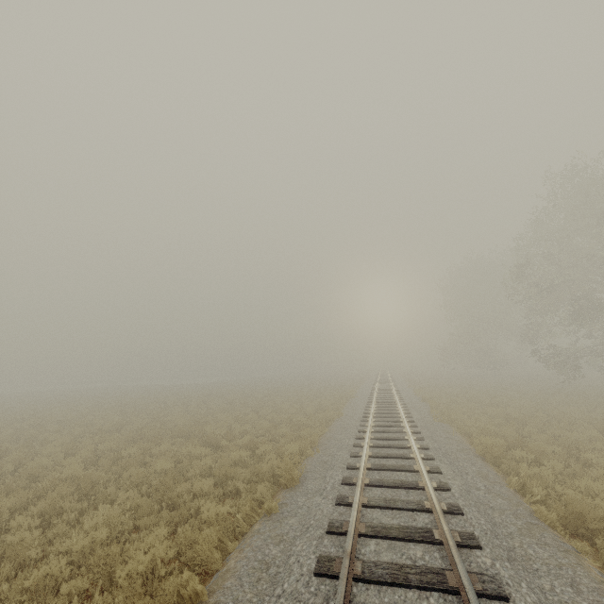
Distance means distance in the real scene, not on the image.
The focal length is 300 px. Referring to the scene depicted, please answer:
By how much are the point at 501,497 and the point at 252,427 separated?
1224cm

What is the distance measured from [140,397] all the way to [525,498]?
3320cm

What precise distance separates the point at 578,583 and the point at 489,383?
1318 inches

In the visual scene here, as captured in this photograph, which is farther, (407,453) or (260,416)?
(260,416)

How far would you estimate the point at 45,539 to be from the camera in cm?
650

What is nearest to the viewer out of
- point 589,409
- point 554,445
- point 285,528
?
point 285,528

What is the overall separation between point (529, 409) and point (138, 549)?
20.4 metres

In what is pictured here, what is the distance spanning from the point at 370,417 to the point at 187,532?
10.3 metres

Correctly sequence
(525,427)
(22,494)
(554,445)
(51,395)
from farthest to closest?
(51,395), (525,427), (554,445), (22,494)

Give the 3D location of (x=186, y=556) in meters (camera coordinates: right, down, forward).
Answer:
(-2.19, 4.82, 5.72)

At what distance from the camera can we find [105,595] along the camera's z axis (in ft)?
15.7

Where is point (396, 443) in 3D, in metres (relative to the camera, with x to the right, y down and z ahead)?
(3.41, 5.07, 10.84)

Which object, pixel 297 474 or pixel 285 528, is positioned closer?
pixel 285 528

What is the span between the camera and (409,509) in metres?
6.05

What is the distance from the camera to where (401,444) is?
10.4 m

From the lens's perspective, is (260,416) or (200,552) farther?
(260,416)

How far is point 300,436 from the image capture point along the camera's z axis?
1345 centimetres

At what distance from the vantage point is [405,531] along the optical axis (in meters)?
5.26
